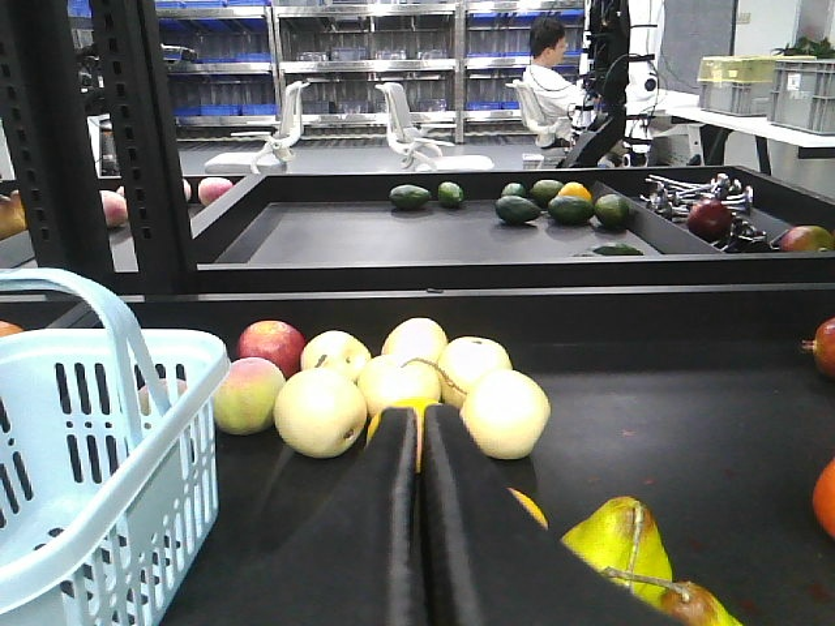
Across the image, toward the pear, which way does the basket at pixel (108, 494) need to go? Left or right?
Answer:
Right.
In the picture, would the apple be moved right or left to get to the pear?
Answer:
Right.
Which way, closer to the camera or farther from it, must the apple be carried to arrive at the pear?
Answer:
Closer.
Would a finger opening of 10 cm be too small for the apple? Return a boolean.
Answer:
False
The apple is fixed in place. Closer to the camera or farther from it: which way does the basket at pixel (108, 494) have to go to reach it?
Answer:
Farther.
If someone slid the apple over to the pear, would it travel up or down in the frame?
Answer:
Down.
